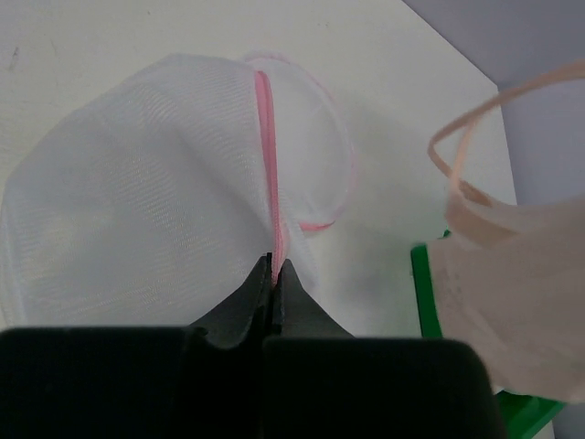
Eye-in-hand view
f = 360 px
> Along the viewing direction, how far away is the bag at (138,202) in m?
0.236 m
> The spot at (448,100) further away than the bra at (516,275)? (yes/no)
Yes
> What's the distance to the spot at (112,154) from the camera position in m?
0.234 m
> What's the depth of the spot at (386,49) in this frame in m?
0.493 m
